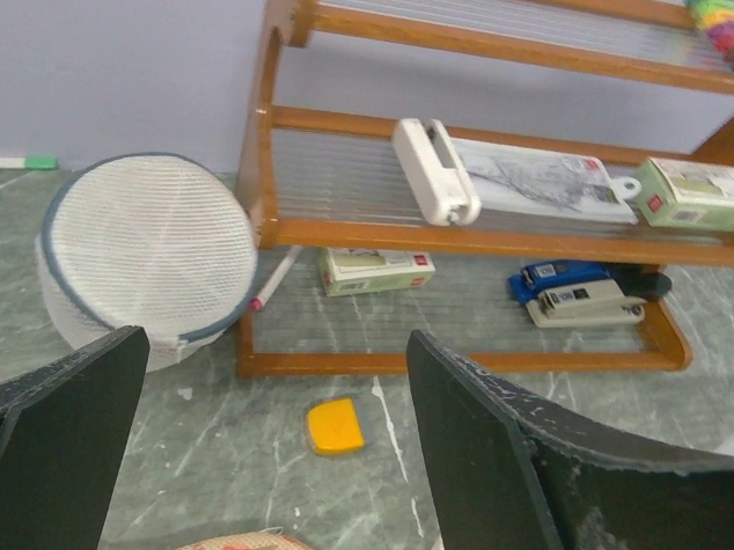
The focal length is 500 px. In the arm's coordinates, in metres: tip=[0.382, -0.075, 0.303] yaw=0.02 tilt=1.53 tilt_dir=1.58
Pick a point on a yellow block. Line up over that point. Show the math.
Yellow block: at (336, 437)
Where the gripper would land: (216, 530)
Error right in the image ≈ 0.091 m
Error up in the image ≈ 0.073 m
Image right, in the arm's axes = (cos(yaw), sin(yaw)) = (cos(0.02), sin(0.02)) = (1.000, 0.020)
Image up, in the arm's axes = (-sin(yaw), cos(yaw)) = (-0.020, 1.000)
Move = error right × image right + error up × image up = 0.091 × (1.000, 0.020) + 0.073 × (-0.020, 1.000) = (0.090, 0.075) m
Target = tip + move = (0.382, -0.075) + (0.090, 0.075) = (0.472, 0.000) m
Length of the move = √(0.090² + 0.075²) = 0.117 m
Lined up before moving (within 0.02 m)? 0.117 ≥ 0.02, so no
